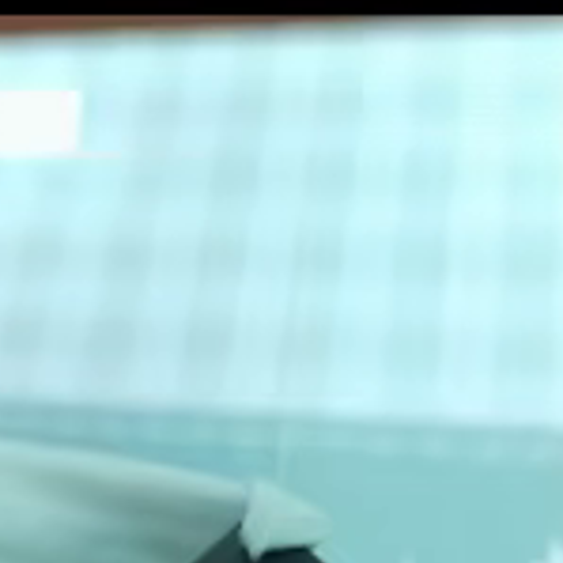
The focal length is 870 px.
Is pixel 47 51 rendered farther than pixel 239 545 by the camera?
Yes

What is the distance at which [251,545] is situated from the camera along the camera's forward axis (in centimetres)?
17.2

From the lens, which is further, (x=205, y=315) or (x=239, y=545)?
(x=205, y=315)

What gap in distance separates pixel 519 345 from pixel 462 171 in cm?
14.5

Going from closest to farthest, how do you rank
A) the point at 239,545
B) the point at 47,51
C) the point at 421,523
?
1. the point at 239,545
2. the point at 421,523
3. the point at 47,51

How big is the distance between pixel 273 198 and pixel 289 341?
121 millimetres

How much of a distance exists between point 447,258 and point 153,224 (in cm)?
23.1

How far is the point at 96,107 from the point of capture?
754 mm

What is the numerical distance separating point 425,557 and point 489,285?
19.8 cm

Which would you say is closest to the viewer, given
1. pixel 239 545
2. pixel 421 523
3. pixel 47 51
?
pixel 239 545

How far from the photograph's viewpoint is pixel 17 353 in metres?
0.669

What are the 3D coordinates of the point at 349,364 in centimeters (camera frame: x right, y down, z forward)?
(4.8, 5.9, 61.7)

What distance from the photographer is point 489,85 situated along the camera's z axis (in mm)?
703

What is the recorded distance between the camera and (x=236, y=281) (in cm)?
66.1

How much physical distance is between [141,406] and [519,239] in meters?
0.299

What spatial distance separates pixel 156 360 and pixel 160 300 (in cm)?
4.9

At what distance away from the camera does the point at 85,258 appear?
27.28 inches

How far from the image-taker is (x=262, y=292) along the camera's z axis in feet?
2.144

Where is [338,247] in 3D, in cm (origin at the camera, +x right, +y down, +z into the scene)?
(4.2, -2.5, 65.8)

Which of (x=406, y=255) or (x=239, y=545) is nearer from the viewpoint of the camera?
(x=239, y=545)

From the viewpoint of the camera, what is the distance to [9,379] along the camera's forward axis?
661 mm

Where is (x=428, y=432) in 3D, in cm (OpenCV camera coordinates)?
(10.0, 10.3, 58.6)

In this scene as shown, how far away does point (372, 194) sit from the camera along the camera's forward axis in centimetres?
67.2
